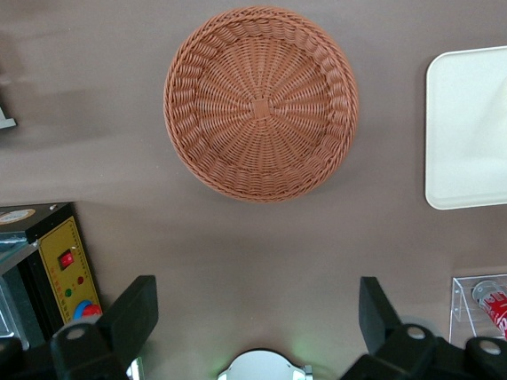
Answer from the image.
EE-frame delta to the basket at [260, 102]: Left by 27 mm / up by 96 mm / forward by 412 mm
